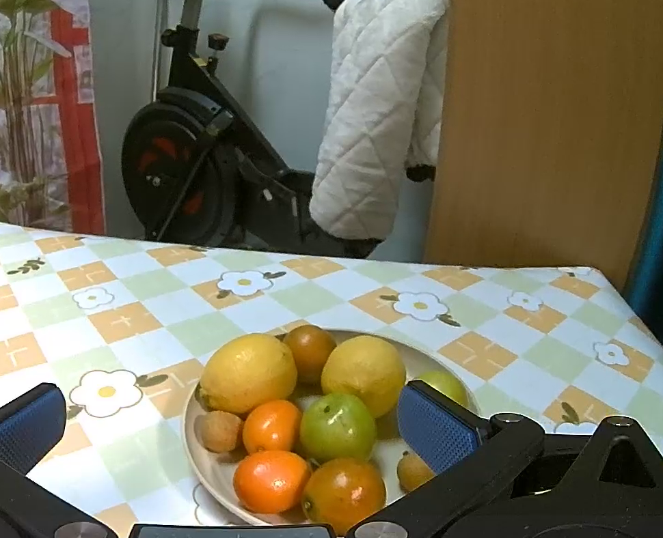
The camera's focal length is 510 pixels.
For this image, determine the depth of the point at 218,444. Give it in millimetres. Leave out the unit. 291
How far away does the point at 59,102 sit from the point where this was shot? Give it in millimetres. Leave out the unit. 1002
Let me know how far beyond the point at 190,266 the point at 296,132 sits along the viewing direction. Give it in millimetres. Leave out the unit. 914
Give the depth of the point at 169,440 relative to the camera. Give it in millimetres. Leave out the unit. 312
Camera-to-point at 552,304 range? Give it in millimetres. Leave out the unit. 511
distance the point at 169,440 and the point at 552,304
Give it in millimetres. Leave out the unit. 403
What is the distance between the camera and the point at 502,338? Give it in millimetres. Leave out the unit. 447
